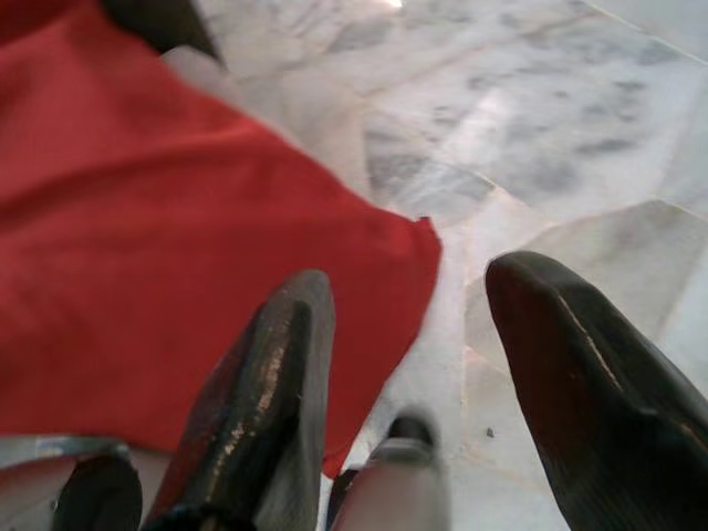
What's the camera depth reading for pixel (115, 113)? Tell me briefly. Depth: 31.7 centimetres.
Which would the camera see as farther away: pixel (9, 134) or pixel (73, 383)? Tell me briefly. Pixel (73, 383) is further.
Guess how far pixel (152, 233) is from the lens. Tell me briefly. Approximately 34.3 centimetres.
